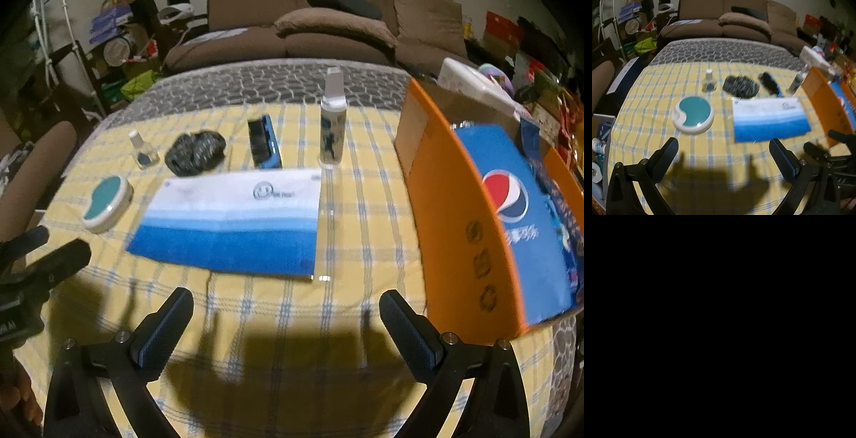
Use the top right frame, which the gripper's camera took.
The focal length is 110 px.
the round teal-and-white case at (693,115) camera distance - 0.179 m
the spray bottle at (798,81) depth (from camera) - 0.227 m
camera depth of the blue-backed brush at (771,83) - 0.255 m
far object the blue-and-white towel at (769,119) vs the yellow checked cloth at (717,152) - the blue-and-white towel
distance from camera to the spot at (723,23) - 0.792 m
